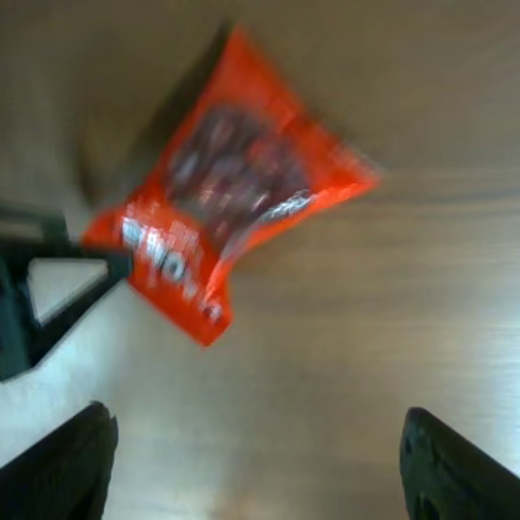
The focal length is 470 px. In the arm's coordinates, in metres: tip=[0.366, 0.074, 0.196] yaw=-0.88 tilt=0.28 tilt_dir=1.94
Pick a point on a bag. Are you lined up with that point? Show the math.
Bag: at (253, 171)
Going straight down, the gripper lands at: (348, 207)
Gap right in the picture: about -0.052 m
Gap up in the picture: about 0.022 m
Picture right, in the arm's axes = (cos(yaw), sin(yaw)) = (cos(-0.88), sin(-0.88)) = (0.637, -0.771)
Picture up, in the arm's axes = (-sin(yaw), cos(yaw)) = (0.771, 0.637)
Move = gap right * picture right + gap up * picture up = -0.052 * (0.637, -0.771) + 0.022 * (0.771, 0.637) = (-0.016, 0.054) m
New position = tip + move = (0.366, 0.074) + (-0.016, 0.054) = (0.350, 0.128) m
Length of the move = sqrt((-0.016)^2 + 0.054^2) = 0.056 m
Lined up (within 0.02 m)? 0.056 >= 0.02, so no
